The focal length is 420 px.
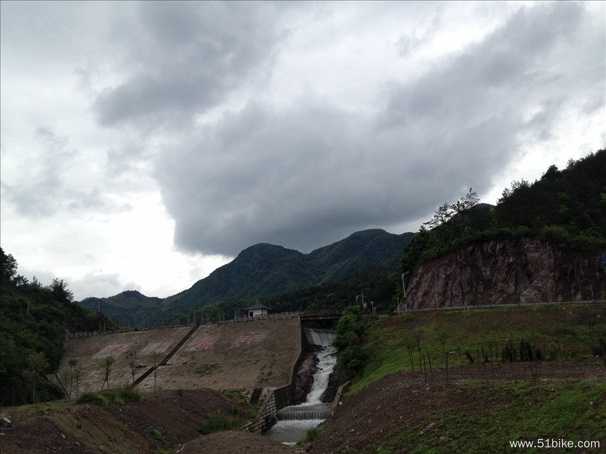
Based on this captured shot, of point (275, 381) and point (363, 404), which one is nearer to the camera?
point (363, 404)

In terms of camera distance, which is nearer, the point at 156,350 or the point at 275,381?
the point at 275,381

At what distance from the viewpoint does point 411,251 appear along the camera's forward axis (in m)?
71.4

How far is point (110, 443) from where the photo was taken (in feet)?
68.1

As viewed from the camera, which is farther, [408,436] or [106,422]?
[106,422]

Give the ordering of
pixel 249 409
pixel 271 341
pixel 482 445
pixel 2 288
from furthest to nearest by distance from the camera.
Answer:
pixel 2 288, pixel 271 341, pixel 249 409, pixel 482 445

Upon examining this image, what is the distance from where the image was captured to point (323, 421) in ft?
95.6

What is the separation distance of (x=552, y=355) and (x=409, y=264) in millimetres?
42377

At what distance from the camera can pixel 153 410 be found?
27.1 meters

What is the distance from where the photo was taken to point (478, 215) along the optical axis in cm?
7088

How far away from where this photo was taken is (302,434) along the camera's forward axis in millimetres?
28797

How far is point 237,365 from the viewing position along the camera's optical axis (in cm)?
4938

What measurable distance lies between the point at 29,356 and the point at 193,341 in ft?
75.1

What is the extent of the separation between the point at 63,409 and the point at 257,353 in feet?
102

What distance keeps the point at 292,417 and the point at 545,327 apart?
917 inches

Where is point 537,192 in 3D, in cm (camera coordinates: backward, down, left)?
(-6619, -554, -3725)

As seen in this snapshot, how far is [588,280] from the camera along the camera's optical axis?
159 feet

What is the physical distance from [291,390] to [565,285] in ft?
114

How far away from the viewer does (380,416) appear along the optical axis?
19.2 meters

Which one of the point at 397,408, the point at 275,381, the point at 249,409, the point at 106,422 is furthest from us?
the point at 275,381

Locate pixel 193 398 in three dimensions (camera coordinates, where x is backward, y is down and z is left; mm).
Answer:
(-32844, 13511, 8680)

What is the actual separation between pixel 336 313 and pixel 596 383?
5062 centimetres

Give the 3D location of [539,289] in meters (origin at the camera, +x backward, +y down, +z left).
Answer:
(-51.22, 7.72, -29.05)
